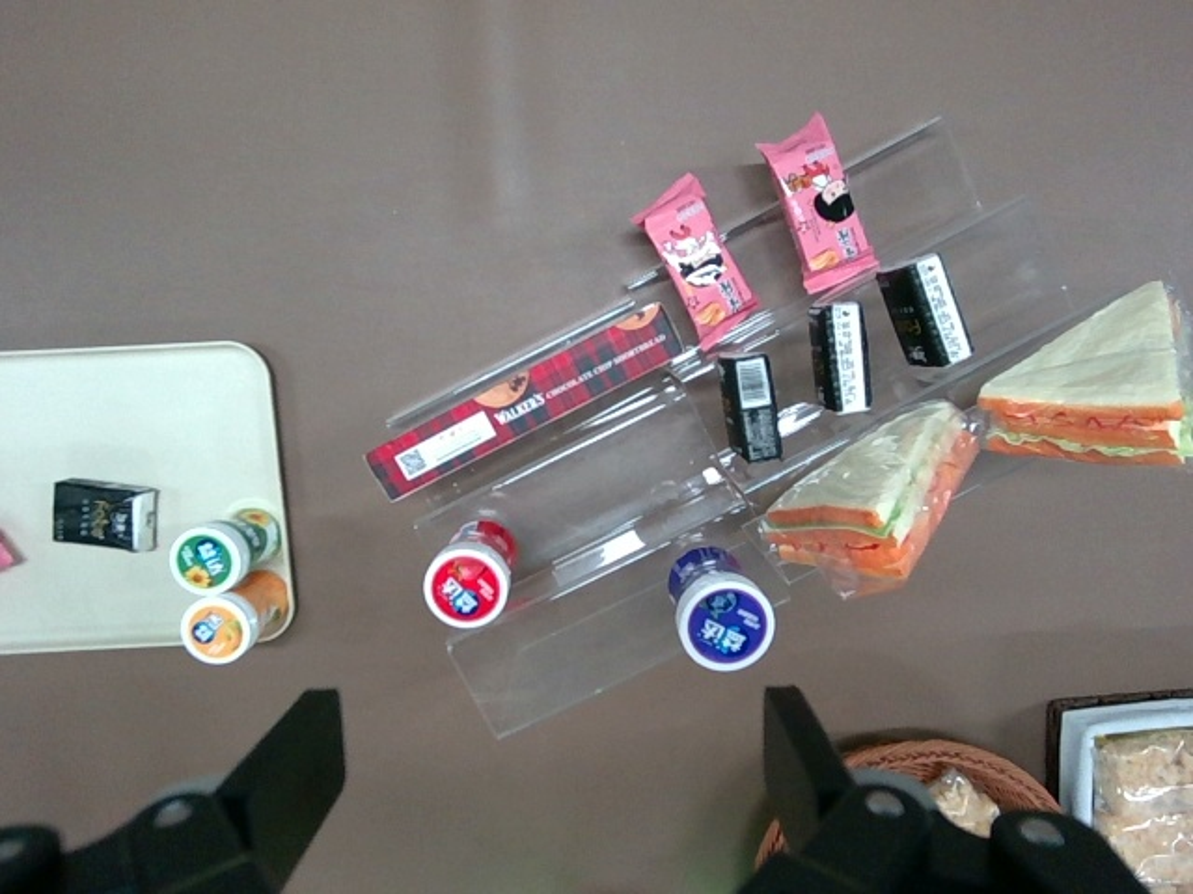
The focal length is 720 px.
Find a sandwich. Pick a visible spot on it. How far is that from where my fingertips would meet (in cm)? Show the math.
Where the fingertips would meet: at (559, 694), depth ≈ 15.5 cm
Sandwich: at (863, 516), depth ≈ 38.0 cm
Ahead = object depth − fingertip depth = 38.0 − 15.5 = 22.5 cm
Right of the fingertips ≈ 14.7 cm
Down from the fingertips ≈ -1.7 cm
Straight-line distance = √(ahead² + right² + down²) = √(22.5² + 14.7² + (-1.7)²) = 26.9 cm
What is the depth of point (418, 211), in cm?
60.1
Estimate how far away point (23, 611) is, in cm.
63.6
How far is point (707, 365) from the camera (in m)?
0.587
